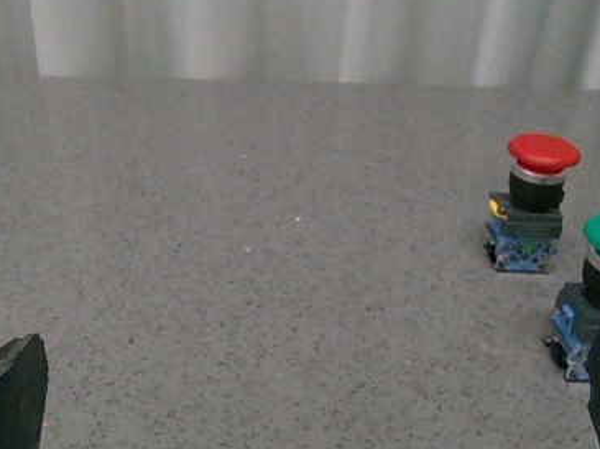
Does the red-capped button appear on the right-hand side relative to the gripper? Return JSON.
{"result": true}
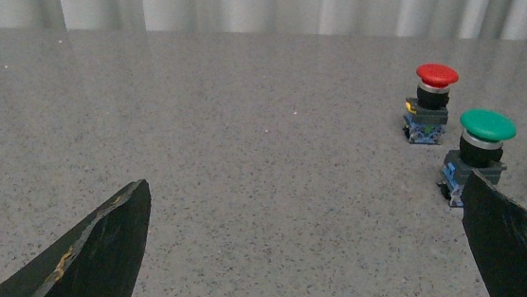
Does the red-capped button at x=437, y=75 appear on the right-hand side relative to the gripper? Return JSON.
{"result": true}
